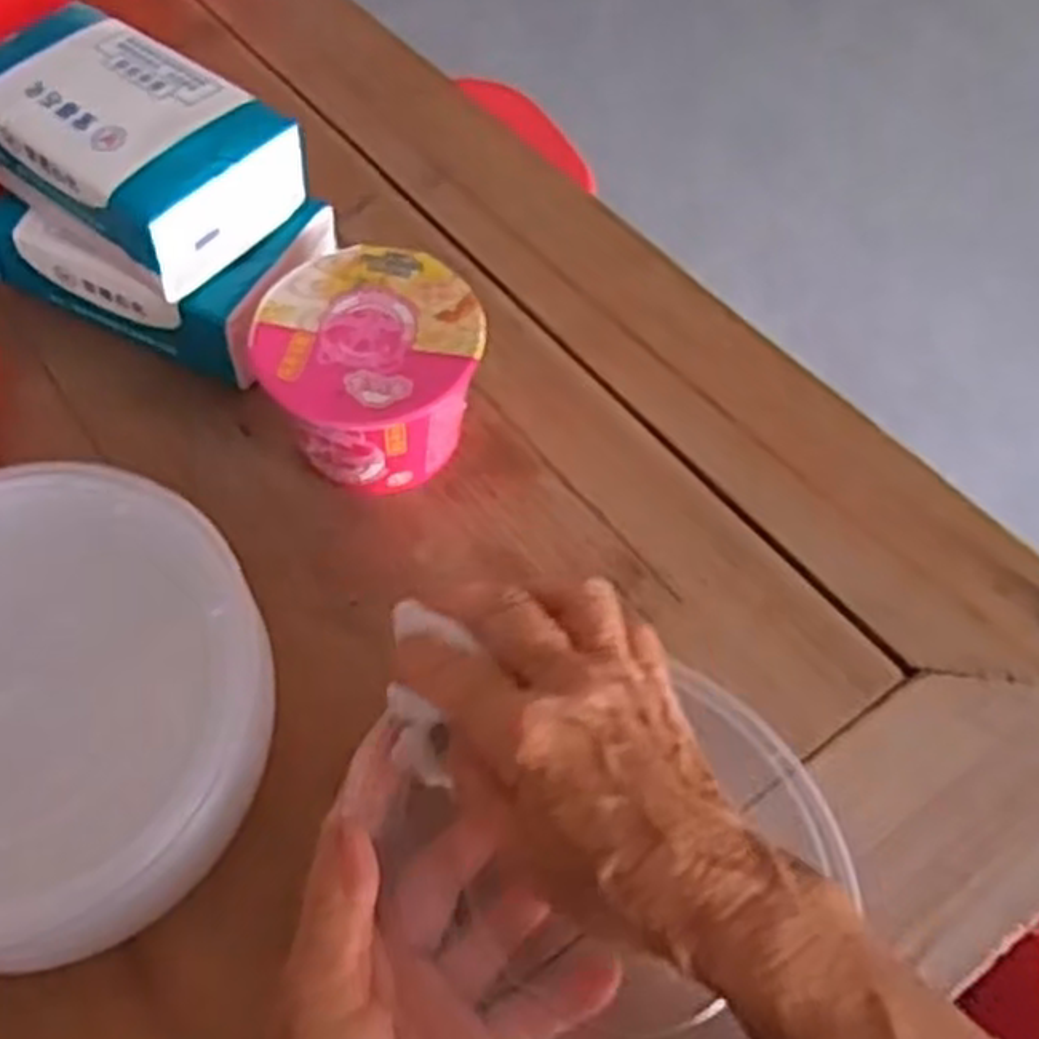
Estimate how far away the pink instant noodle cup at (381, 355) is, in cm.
50.5
